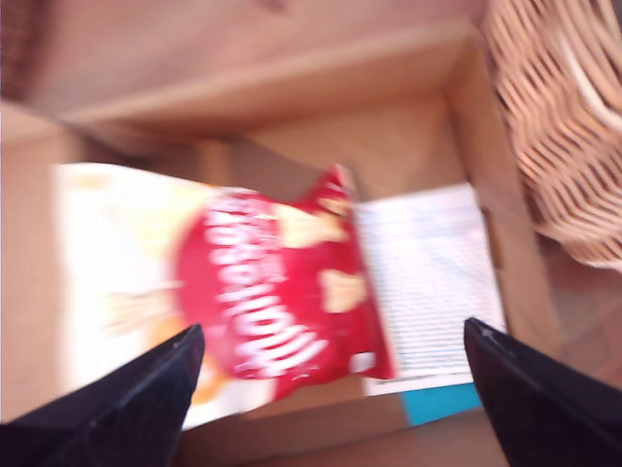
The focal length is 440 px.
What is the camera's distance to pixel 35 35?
24.3 centimetres

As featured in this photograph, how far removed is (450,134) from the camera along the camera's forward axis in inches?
8.51

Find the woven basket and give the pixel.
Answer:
[564,126]

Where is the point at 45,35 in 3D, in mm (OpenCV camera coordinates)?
(-150, -112, 242)

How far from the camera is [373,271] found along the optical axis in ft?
0.723

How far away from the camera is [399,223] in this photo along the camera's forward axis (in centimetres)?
21.9

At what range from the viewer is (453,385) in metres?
0.217

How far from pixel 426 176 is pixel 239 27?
12.3 centimetres

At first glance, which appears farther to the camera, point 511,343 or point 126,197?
point 126,197

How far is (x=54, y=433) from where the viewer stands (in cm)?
7.2

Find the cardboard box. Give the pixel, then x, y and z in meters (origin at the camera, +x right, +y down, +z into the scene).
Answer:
(408, 126), at (0.045, -0.055, 0.218)

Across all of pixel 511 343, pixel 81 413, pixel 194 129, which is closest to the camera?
pixel 81 413

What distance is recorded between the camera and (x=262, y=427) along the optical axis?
0.226 meters

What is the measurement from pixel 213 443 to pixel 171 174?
141 mm

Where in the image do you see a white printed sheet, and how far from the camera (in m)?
(428, 282), 0.218 m

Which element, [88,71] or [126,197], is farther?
[88,71]

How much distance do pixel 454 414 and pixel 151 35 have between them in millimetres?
250

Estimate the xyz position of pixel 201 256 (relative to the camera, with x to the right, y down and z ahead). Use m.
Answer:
(-0.046, 0.007, 0.174)

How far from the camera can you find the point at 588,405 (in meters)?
0.082

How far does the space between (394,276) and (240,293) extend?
0.273 feet
